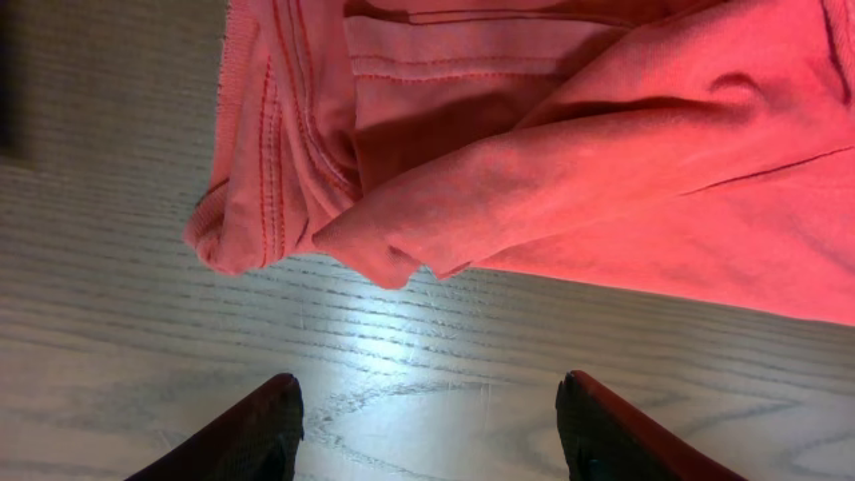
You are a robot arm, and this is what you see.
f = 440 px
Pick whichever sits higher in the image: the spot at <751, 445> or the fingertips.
The fingertips.
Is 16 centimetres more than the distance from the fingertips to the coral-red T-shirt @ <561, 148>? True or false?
True.
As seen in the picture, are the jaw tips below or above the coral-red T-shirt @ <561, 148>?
Below.
